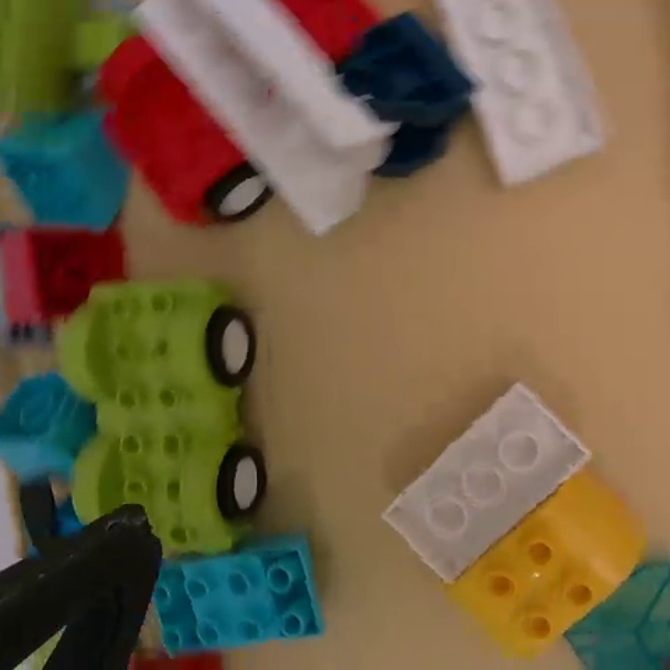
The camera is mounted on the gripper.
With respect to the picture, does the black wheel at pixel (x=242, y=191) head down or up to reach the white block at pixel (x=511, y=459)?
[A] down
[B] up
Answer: [A]
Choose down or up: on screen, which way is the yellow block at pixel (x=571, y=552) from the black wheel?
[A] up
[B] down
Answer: [B]
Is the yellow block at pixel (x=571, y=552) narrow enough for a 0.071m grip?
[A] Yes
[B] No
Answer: [A]
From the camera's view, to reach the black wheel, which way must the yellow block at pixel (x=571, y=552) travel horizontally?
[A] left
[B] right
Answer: [A]
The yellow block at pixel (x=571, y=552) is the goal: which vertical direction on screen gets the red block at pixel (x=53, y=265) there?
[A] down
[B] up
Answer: [A]
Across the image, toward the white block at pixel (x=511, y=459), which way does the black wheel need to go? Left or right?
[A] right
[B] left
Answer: [A]
